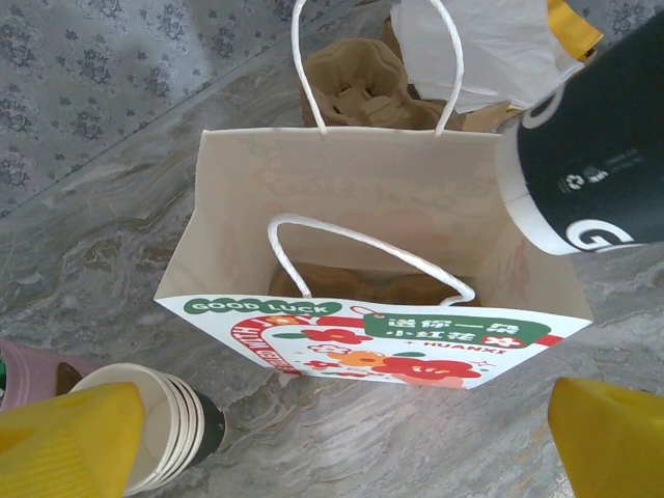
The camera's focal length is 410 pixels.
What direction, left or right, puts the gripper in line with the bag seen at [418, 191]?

right

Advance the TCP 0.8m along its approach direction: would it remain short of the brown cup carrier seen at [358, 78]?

no

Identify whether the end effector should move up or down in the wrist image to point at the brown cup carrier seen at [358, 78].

up

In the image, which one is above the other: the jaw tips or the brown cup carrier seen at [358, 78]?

the brown cup carrier seen at [358, 78]

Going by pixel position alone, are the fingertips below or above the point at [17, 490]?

above

